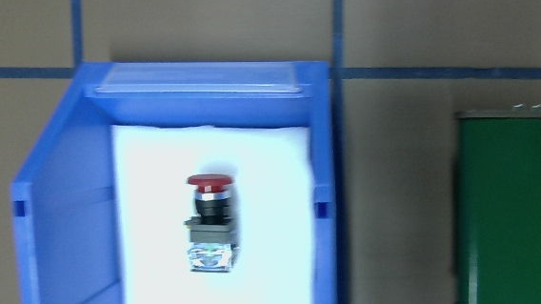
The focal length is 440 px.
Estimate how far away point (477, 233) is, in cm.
33.9
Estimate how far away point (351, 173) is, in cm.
40.4
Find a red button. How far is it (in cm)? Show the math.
Location: (208, 183)
Edges: (191, 183), (230, 183)
Size in the image = 230 - 191 = 39 px
True size ~ 2.9 cm
Depth = focal length * true size / size in the image = 440 * 2.9 / 39 = 32.7 cm
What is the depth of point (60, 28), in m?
0.40
